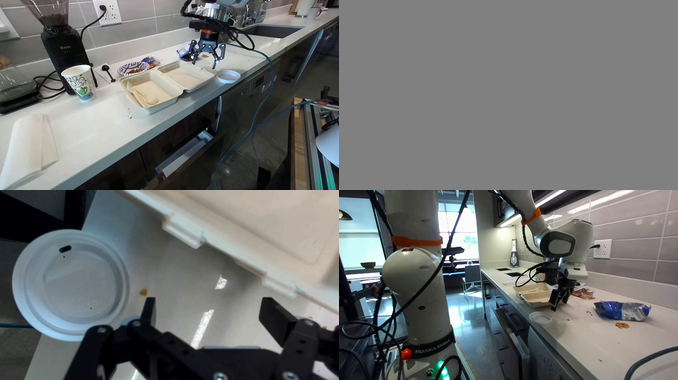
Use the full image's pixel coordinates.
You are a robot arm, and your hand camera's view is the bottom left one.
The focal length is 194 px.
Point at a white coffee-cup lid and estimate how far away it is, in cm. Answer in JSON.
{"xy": [79, 280], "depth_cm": 17.7}
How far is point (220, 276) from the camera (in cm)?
18.9
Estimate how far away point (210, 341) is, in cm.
19.5
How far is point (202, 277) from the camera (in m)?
0.19
